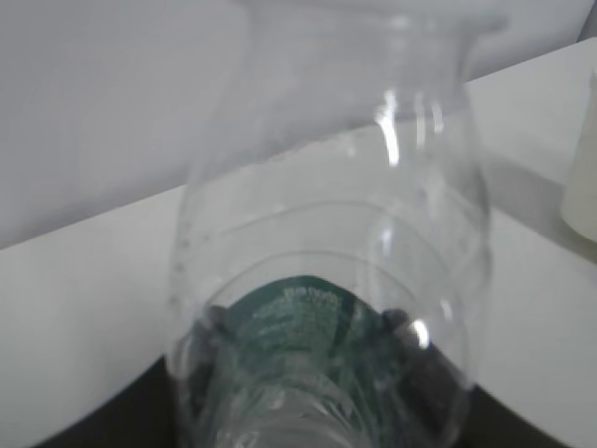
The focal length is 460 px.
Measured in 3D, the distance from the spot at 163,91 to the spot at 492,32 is 379 mm.
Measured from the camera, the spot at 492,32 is 487 mm away.
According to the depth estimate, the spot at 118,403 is 75 mm from the camera.
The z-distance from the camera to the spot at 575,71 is 552 mm.
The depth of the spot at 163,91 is 262 mm.
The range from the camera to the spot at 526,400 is 197 mm.
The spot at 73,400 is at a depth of 176 mm.
